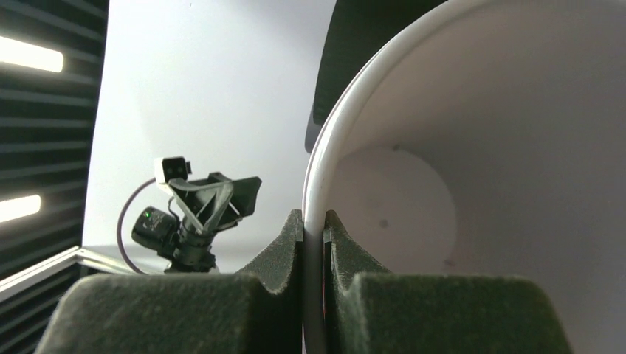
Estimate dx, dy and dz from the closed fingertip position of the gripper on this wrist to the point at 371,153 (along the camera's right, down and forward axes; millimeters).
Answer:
(34, -33, 48)

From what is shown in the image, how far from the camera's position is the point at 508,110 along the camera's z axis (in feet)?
0.578

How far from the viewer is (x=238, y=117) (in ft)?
2.679

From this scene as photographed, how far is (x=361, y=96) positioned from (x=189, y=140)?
0.805 m

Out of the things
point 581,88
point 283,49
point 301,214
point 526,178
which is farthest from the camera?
point 283,49

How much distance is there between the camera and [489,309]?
0.032 metres

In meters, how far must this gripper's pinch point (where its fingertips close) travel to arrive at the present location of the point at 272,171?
0.699

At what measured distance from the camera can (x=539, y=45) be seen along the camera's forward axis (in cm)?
15.0

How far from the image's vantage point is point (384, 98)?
158 millimetres

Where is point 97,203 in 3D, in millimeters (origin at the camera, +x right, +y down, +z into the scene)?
(-626, 62, 890)

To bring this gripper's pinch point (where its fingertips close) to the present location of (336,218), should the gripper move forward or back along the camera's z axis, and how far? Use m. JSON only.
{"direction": "back", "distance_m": 0.024}

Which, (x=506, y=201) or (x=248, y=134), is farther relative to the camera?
(x=248, y=134)

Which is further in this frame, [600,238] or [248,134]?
[248,134]

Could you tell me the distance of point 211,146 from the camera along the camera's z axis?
32.89 inches

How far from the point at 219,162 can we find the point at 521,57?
0.777 m

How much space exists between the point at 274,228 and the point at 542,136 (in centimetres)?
74.7

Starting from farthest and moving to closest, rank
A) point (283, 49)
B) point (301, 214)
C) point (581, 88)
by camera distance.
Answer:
point (283, 49) → point (581, 88) → point (301, 214)

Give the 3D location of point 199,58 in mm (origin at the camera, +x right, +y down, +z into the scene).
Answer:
(-300, -309, 796)

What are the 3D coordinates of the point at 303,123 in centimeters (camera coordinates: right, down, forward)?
(-4.0, -14.6, 80.9)

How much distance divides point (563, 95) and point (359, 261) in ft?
0.513

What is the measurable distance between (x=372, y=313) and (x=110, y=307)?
0.027m

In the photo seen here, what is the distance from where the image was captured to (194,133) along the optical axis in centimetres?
83.3

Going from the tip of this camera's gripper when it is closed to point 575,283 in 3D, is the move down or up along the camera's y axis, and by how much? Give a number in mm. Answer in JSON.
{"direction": "down", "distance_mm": 42}

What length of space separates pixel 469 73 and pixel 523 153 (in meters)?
0.064

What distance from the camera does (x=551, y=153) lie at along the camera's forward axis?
18.0 cm

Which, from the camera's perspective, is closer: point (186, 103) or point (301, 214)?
point (301, 214)

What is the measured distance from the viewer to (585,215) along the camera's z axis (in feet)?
0.581
